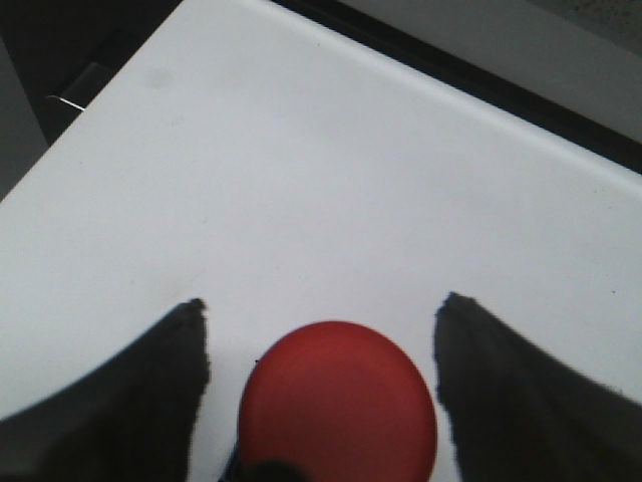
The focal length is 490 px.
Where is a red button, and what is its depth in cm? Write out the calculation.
Position in the image: (337, 404)
Edge pixels: (242, 401), (431, 401)
Size in the image = 431 − 242 = 189 px
Real size ≈ 3.8 cm
Distance = focal length × real size ÷ size in the image = 490 × 3.8 ÷ 189 = 9.9 cm
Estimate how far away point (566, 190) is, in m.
0.234
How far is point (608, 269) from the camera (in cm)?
21.8
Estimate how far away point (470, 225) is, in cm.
21.3
